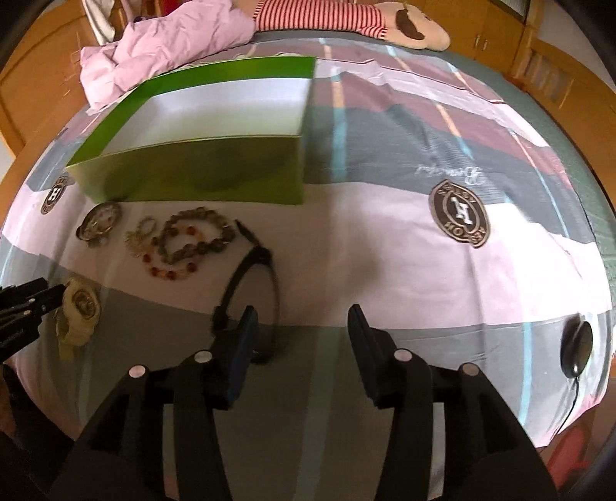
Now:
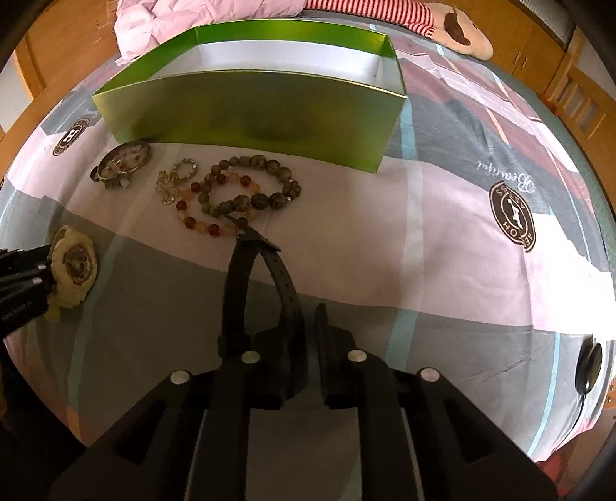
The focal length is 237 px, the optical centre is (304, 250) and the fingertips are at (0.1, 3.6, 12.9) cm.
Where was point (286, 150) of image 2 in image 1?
[223, 197]
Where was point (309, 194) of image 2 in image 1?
[242, 235]
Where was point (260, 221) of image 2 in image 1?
[205, 263]
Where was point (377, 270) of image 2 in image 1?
[301, 296]
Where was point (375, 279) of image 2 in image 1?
[299, 304]
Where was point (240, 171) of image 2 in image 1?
[186, 223]
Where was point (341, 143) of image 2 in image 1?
[265, 185]
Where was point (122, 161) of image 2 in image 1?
[98, 222]
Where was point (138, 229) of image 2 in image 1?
[117, 280]
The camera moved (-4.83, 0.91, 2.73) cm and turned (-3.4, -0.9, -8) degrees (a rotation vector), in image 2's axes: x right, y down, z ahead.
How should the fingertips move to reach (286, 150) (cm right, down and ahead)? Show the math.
Match in image 1: (223, 197)
Lens distortion: too large to triangulate
Depth by eye ~ 17.2 cm
Right of the camera ~ -1.4 cm
Down from the camera ~ -7.8 cm
From the fingertips = (right, down, depth) - fingertips = (-1.4, -7.8, 17.2) - (0.1, 3.6, 12.9) = (-1.5, -11.4, 4.3) cm
Between the fingers? no
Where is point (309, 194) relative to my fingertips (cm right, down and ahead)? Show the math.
Match in image 1: (242, 235)
Lens distortion: small
Without the rotation = (242, 235) rotated by (3.4, 0.9, 8) degrees = (249, 213)
Shift in x = 249 - 309 = -60 px
Pixels from centre = 249 - 304 = -55 px
Depth = (focal length * move right - pixels from centre * move ahead) / shift = (237 * (-4.83) - (-55) * 2.73) / (-60) = (-1144.71 - (-150.15)) / (-60) = -994.56 / (-60) = 16.6 cm
Right of the camera = (x - centre x) * depth / focal length = (309 - 304) * 16.6 / 237 = 0.4 cm
Down from the camera = (y - centre y) * depth / focal length = (194 - 250) * 16.6 / 237 = -3.9 cm
From the fingertips = (right, down, depth) - fingertips = (0.4, -3.9, 16.6) - (0.1, 3.6, 12.9) = (0.3, -7.5, 3.7) cm
Between the fingers? no
